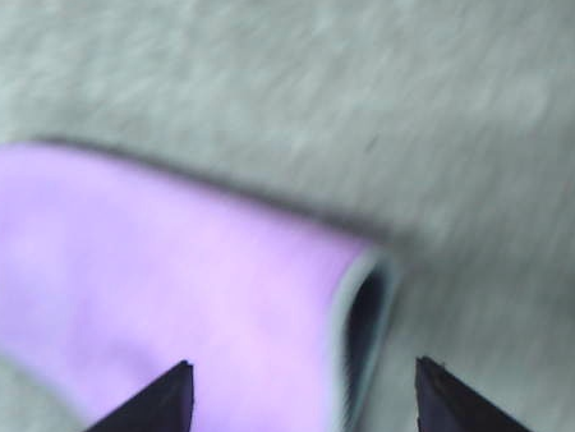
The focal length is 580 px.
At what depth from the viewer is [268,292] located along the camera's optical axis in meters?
0.187

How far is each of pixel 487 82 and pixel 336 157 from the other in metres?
0.055

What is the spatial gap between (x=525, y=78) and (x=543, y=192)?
0.110 feet

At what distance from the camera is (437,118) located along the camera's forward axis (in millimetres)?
180

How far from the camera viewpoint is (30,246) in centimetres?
28.8

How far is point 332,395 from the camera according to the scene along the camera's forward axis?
16.7 cm

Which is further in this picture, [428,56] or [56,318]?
[56,318]

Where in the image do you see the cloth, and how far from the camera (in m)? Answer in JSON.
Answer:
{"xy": [165, 334], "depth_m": 0.229}

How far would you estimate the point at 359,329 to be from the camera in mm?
183

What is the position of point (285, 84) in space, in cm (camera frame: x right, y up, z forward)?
(-0.1, 4.9, 22.1)

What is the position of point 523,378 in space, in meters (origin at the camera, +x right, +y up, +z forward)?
(0.063, -0.044, 0.152)

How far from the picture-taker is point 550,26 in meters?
0.163

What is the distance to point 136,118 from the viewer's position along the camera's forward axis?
0.276 metres

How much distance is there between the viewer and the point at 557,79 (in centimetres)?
15.9

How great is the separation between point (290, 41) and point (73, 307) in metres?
0.154

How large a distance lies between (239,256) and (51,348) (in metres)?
0.132

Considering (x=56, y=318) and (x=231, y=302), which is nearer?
(x=231, y=302)

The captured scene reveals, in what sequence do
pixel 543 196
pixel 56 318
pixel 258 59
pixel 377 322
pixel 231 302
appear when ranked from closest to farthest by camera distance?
pixel 543 196
pixel 377 322
pixel 231 302
pixel 258 59
pixel 56 318
